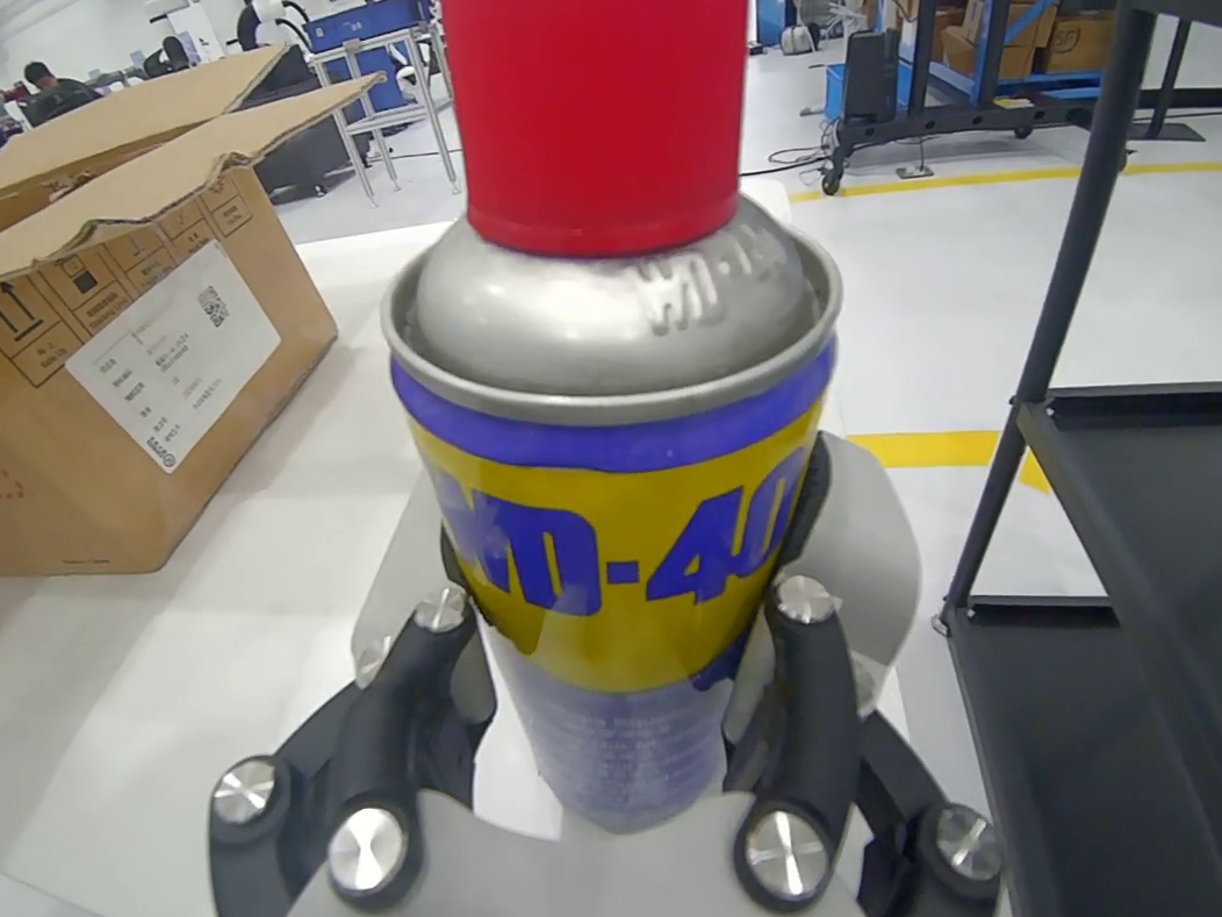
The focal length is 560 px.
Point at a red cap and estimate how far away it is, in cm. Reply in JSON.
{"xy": [597, 66], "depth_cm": 5.1}
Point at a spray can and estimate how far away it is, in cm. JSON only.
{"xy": [609, 400], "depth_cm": 6.0}
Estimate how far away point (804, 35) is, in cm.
409.8
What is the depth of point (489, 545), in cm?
7.9
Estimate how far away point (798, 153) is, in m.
2.499
